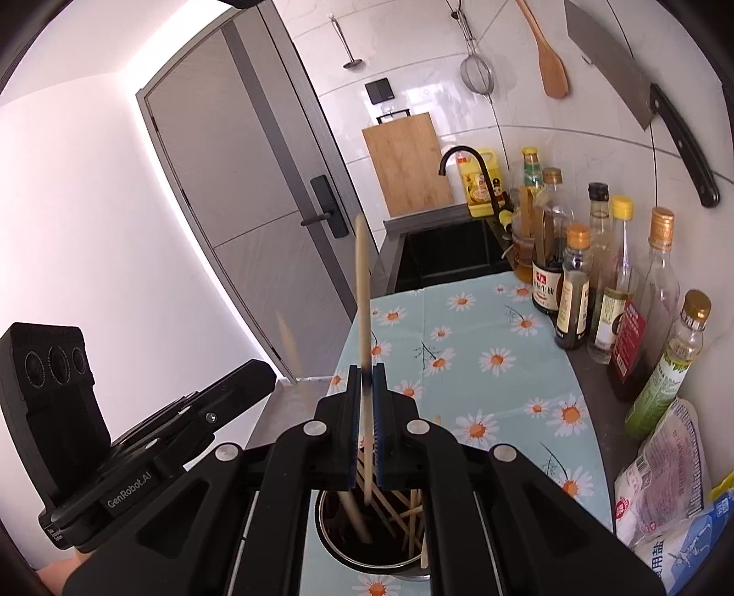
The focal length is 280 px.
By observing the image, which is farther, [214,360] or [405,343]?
[214,360]

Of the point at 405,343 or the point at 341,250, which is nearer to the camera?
the point at 405,343

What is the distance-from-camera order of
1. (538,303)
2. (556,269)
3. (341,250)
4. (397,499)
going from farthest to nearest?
(341,250) → (538,303) → (556,269) → (397,499)

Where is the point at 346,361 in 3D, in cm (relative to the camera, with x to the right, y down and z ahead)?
(-3.5, 11.3, 55.5)

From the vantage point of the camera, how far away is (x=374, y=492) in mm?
194

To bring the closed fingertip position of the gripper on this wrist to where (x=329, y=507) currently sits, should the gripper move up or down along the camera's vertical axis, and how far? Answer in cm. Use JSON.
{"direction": "down", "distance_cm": 11.7}

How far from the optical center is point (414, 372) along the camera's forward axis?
1.526 feet

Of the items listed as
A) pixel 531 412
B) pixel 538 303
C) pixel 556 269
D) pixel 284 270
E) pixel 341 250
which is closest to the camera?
pixel 531 412

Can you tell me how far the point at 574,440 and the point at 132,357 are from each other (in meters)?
1.492

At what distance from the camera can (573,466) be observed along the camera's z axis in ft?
0.736

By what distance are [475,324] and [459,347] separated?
0.214 ft

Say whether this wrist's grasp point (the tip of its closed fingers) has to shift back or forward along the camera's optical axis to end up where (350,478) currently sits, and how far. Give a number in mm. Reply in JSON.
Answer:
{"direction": "back", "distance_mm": 63}

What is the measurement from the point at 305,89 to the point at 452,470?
1.181 metres

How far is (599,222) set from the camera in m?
0.272

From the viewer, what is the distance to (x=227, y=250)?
4.450ft

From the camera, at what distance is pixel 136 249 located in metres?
1.010

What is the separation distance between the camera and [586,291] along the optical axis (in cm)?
30.6

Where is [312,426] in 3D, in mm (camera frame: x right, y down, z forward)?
(-16, 37, 78)

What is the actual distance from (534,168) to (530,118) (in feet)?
0.479

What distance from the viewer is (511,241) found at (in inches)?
27.87

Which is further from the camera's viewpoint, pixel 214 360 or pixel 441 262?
pixel 214 360

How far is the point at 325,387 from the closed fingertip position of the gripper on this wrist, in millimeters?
1737

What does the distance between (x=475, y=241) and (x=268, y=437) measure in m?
1.579

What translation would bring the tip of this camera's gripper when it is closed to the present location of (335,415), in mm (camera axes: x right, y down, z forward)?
(-11, 1, -40)

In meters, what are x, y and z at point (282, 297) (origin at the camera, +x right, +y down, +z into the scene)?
(-0.438, -0.035, 1.477)

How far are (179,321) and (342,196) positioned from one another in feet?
3.376

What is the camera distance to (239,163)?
106.7 centimetres
